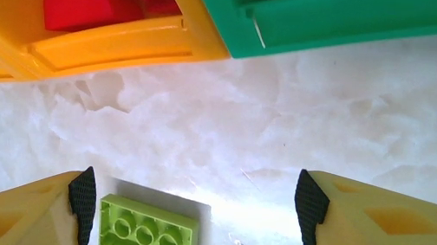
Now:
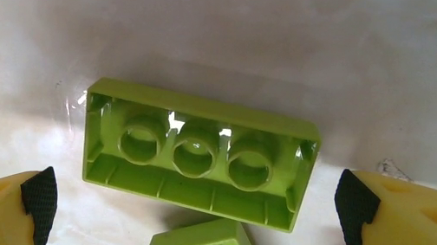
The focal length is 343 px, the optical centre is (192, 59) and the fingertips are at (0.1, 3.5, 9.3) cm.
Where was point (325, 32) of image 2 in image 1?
[200, 175]
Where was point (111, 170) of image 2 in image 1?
[111, 242]
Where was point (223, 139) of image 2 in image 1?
[157, 227]
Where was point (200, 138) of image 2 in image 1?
[147, 226]
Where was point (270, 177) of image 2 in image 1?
out of view
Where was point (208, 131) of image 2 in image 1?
[151, 223]
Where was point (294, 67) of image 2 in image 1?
[190, 191]
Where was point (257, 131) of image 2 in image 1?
[170, 224]
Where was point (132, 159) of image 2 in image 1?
[119, 235]
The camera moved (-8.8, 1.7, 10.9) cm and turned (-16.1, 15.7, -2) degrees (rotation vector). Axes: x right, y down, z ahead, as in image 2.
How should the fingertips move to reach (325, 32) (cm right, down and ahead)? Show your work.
In image 1: (200, 175)
Lens distortion: small
With the camera's turn undone = (200, 175) rotated by (16.1, -15.7, 2) degrees = (103, 75)
Parallax in x = 103 - 325 = -222 px
Pixels from centre = 103 - 192 = -89 px
Depth = (focal length * move right - pixels from centre * move ahead) / parallax = (343 * (-8.8) - (-89) * 10.9) / (-222) = (-3018.4 - (-970.1)) / (-222) = -2048.3 / (-222) = 9.2 cm
Right of the camera = (x - centre x) * depth / focal length = (325 - 192) * 9.2 / 343 = 3.6 cm
Down from the camera = (y - centre y) * depth / focal length = (32 - 59) * 9.2 / 343 = -0.7 cm
Offset = (right, down, depth) - fingertips = (3.6, -0.7, 9.2) - (0.1, 3.5, 9.3) = (3.5, -4.2, -0.1) cm
Would closing now pinch that exact spot? no
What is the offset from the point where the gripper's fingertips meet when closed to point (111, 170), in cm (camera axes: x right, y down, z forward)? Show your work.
In image 1: (111, 242)
Lens distortion: small
With the camera's turn undone = (111, 242) rotated by (16.1, -15.7, 2) degrees = (12, 139)
Parallax in x = 12 - 111 = -99 px
Pixels from centre = 12 - 192 = -180 px
Depth = (focal length * move right - pixels from centre * move ahead) / parallax = (343 * (-8.8) - (-180) * 10.9) / (-99) = (-3018.4 - (-1962)) / (-99) = -1056.4 / (-99) = 10.7 cm
Right of the camera = (x - centre x) * depth / focal length = (111 - 192) * 10.7 / 343 = -2.5 cm
Down from the camera = (y - centre y) * depth / focal length = (170 - 59) * 10.7 / 343 = 3.5 cm
Offset = (right, down, depth) - fingertips = (-2.5, 3.5, 10.7) - (0.1, 3.5, 9.3) = (-2.6, 0.0, 1.4) cm
Would closing now pinch that exact spot? maybe
